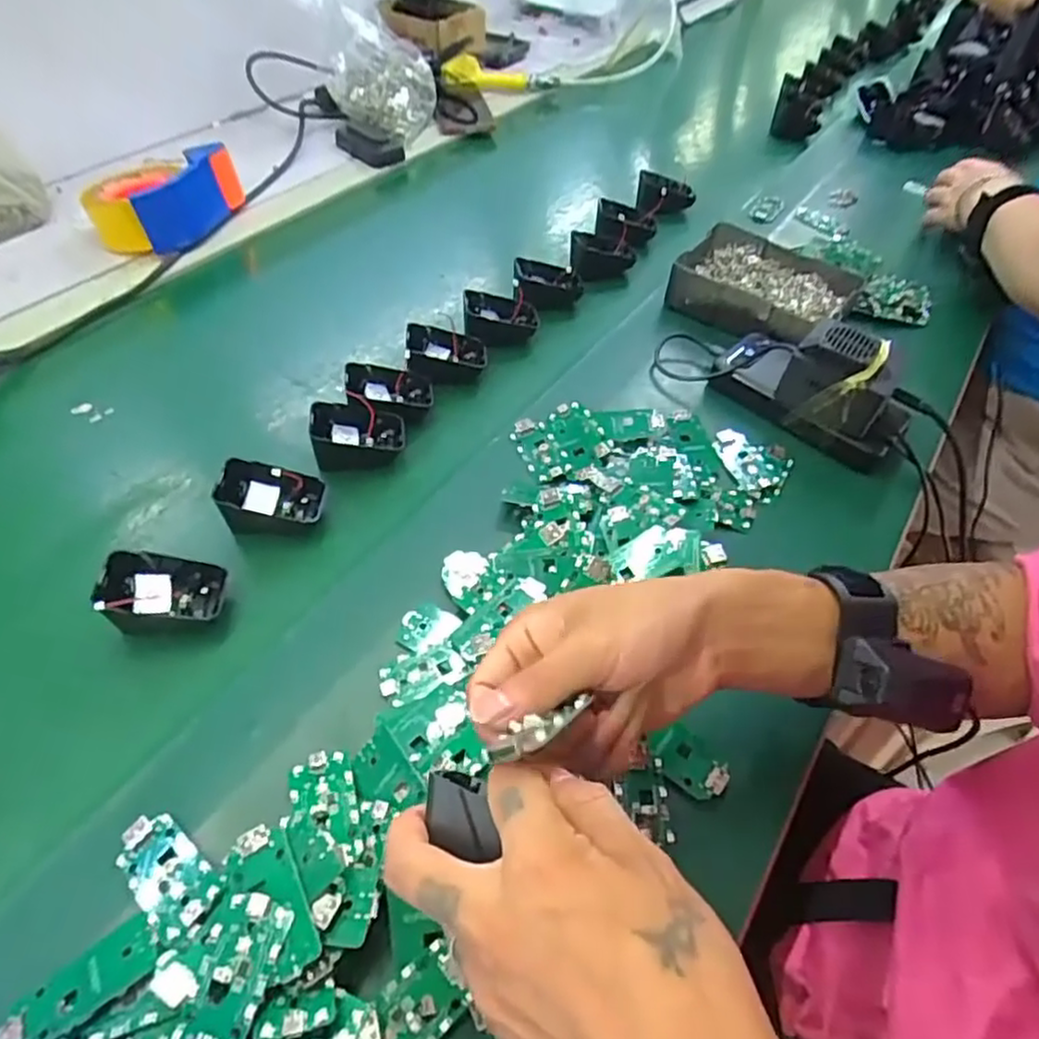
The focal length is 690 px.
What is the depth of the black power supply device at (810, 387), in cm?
55.7
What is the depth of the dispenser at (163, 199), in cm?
73.4
